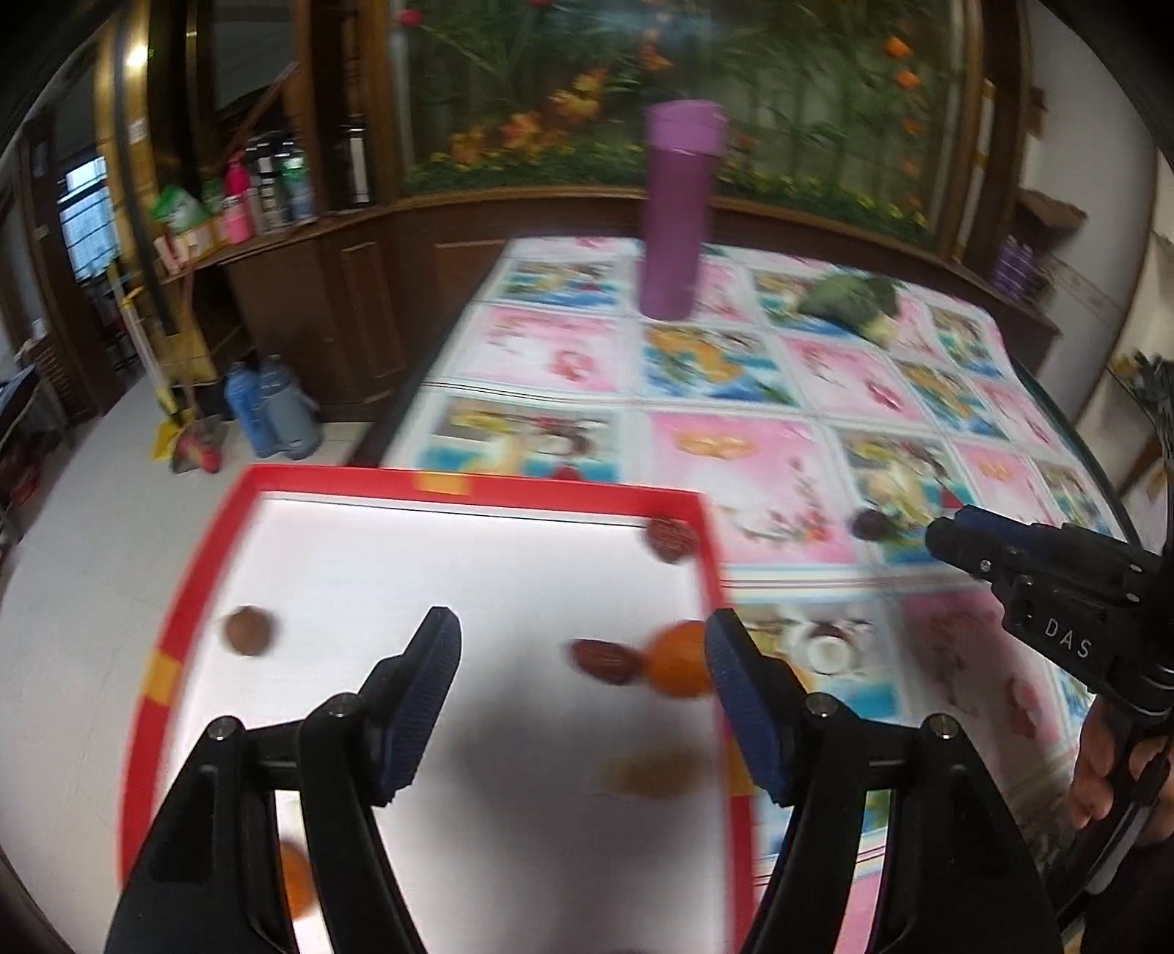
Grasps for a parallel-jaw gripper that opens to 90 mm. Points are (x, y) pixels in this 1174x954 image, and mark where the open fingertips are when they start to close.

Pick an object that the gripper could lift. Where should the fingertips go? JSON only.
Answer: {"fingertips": [[858, 561], [872, 503]]}

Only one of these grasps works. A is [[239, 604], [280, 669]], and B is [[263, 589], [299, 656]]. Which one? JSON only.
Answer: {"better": "A", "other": "slips"}

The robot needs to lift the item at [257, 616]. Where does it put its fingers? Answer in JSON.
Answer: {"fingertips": [[236, 681], [272, 597]]}

